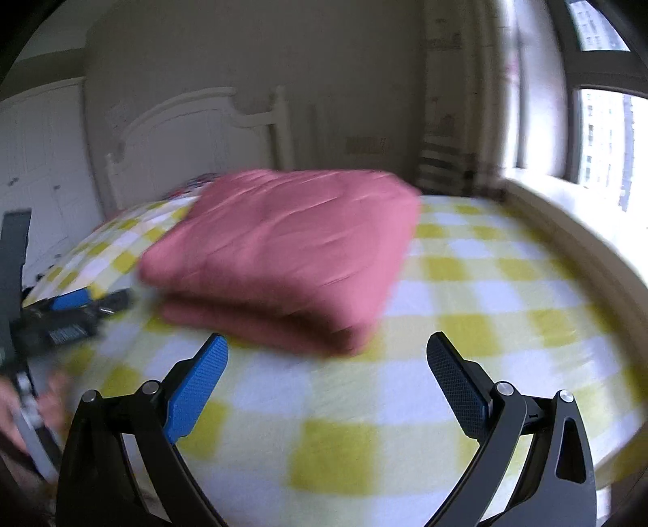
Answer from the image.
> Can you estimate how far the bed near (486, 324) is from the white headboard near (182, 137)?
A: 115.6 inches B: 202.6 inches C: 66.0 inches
C
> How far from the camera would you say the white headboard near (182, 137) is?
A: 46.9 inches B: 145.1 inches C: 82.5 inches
A
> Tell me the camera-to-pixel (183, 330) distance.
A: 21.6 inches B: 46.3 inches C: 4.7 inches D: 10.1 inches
D
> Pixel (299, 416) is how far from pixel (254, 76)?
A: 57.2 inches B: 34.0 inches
A
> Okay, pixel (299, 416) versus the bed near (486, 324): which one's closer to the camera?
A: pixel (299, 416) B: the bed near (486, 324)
A
